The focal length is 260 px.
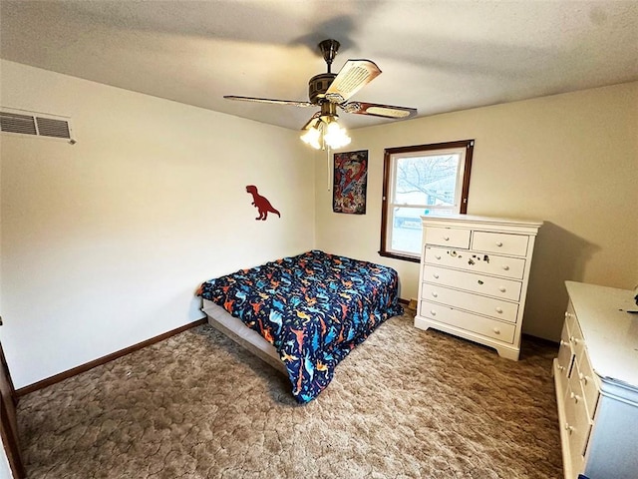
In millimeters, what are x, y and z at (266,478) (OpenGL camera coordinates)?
(-272, -1240, -1337)

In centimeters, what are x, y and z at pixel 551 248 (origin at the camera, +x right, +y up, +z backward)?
(215, -9, -238)

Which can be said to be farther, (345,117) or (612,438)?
(345,117)

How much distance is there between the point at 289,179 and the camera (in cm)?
370

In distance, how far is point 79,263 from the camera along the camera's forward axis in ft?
6.82

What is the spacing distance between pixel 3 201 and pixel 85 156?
0.57 m

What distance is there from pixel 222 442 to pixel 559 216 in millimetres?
3190

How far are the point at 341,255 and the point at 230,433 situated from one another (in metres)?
2.70

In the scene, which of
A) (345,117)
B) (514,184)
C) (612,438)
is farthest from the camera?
(345,117)

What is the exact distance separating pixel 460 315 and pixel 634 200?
63.3 inches

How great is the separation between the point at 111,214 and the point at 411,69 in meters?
2.64

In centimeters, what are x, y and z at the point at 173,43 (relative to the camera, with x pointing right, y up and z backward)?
(-86, 116, -153)

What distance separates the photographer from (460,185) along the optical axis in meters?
2.81

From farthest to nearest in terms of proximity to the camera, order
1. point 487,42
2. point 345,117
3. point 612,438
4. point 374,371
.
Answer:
point 345,117 > point 374,371 > point 487,42 > point 612,438

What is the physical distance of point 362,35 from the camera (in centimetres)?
143

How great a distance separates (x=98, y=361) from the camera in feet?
7.26

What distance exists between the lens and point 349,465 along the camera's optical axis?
1.40 meters

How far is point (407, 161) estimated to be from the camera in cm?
320

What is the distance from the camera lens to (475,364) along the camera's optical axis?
2.20 meters

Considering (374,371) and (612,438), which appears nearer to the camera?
(612,438)

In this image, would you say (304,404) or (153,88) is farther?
(153,88)

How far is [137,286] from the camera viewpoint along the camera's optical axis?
2.40m

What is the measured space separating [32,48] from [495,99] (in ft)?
11.4
